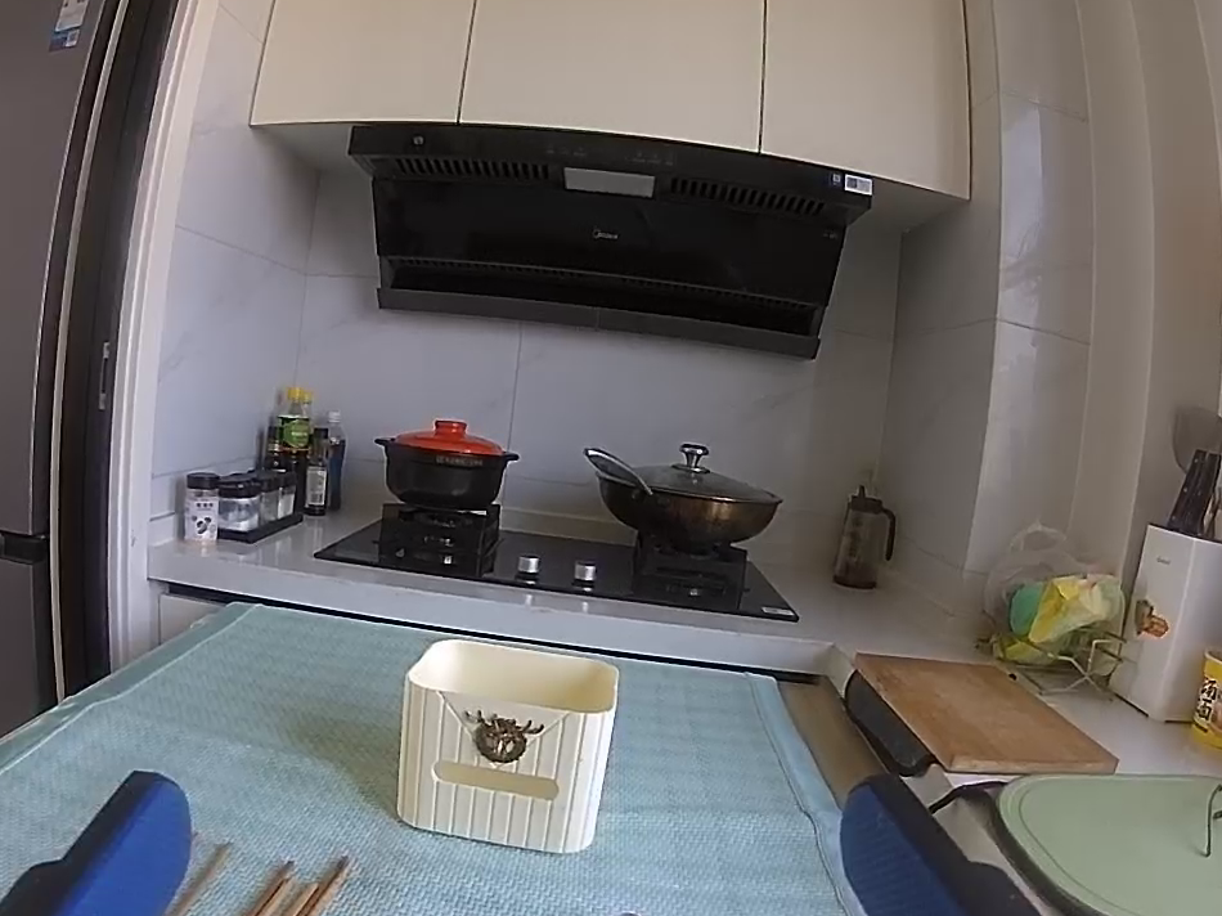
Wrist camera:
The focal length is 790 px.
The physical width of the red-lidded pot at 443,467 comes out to 20.5 cm.
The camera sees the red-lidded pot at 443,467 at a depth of 131.2 cm.
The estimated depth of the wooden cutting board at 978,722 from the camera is 70.8 cm.
